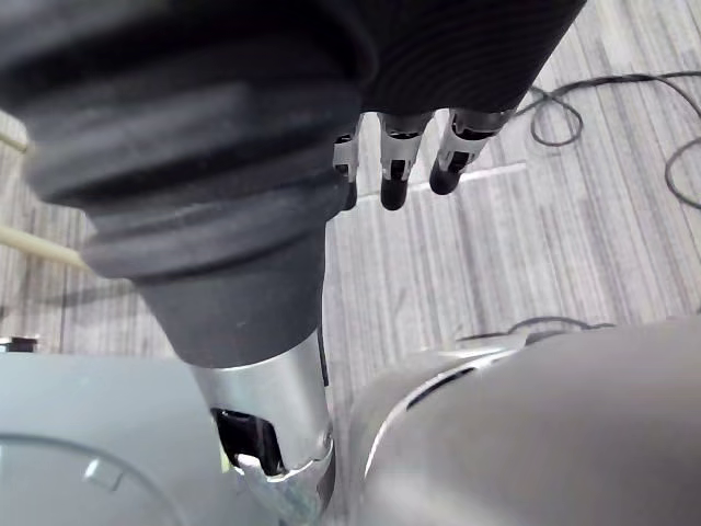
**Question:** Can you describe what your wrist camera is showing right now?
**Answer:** A dark, ribbed part of the robot hand fills much of the upper left, with silver and black fingers extending from the hand. Below it is a grey streaked floor with black cables lying on it. A smooth grey rounded shape is at the lower right, and a pale blue-grey surface is at the lower left.

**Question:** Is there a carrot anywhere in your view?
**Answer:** No, there isn't one.

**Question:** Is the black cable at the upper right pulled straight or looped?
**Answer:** It is looped and curving across the floor.

**Question:** What depth would a depth sensor at the camera report for the striped floor at column 493, row 263, in mm?
**Answer:** 516

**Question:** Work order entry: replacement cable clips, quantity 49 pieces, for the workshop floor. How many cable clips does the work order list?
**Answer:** The work order lists 49 pieces.

**Question:** distance the spot at column 539, row 55 and the striped floor at column 493, row 263
Give it in mm.
**Answer:** 489

